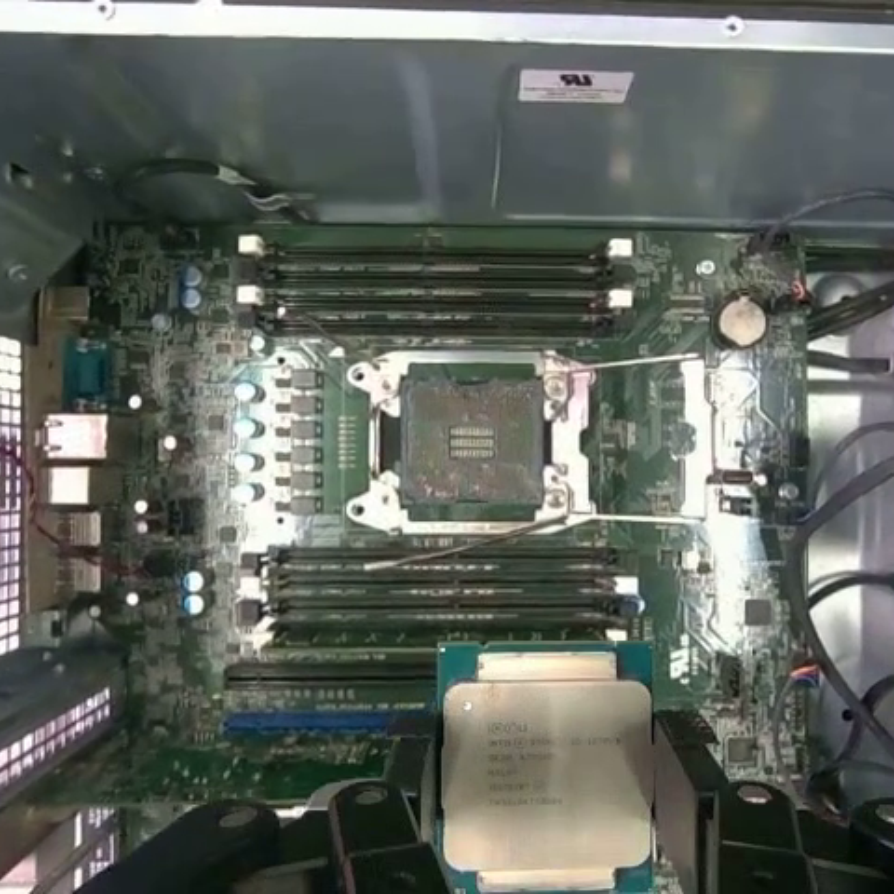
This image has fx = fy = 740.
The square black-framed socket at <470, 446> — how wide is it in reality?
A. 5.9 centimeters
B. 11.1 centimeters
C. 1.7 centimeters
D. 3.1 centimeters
A

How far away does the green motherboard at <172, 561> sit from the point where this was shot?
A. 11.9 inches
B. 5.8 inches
A

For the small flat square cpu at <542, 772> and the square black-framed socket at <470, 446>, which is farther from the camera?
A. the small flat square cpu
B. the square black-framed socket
B

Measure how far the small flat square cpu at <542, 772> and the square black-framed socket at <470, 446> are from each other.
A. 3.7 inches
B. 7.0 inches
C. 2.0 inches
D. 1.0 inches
B

